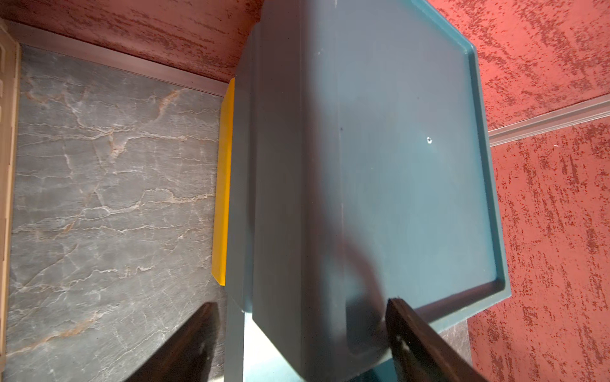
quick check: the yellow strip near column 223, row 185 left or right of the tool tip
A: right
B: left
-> B
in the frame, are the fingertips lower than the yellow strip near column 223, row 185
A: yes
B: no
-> A
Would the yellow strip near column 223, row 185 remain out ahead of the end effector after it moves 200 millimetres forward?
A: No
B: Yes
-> A
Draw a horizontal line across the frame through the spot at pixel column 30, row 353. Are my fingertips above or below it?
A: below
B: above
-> B
